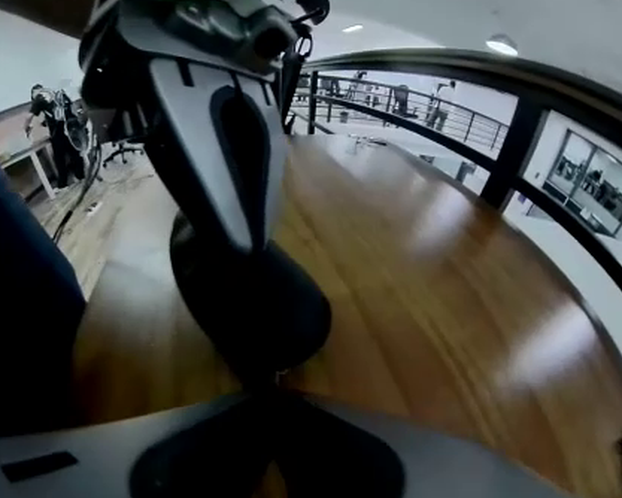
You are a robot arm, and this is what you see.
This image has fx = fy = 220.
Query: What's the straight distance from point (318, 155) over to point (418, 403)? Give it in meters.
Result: Approximately 0.448 m
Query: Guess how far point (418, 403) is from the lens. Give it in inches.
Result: Approximately 4.6 in
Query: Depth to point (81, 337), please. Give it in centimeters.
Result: Approximately 11.2 cm
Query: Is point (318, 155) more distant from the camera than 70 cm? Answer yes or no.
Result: No
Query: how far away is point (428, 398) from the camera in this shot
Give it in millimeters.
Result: Approximately 120 mm
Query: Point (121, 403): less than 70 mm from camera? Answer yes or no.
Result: No
